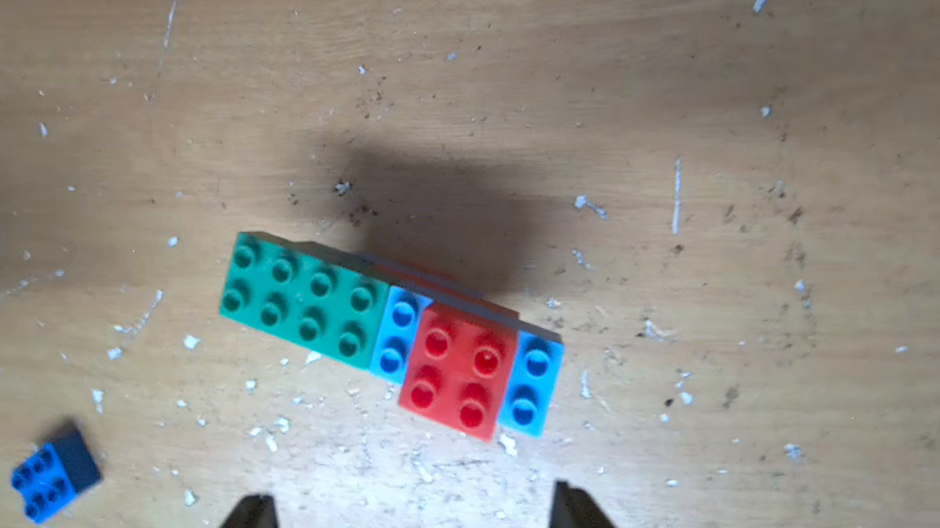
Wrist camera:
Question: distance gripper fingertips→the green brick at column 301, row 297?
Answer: approx. 113mm

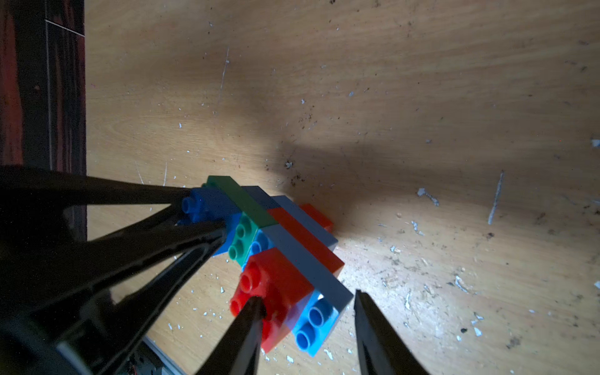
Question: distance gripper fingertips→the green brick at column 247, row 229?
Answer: approx. 53mm

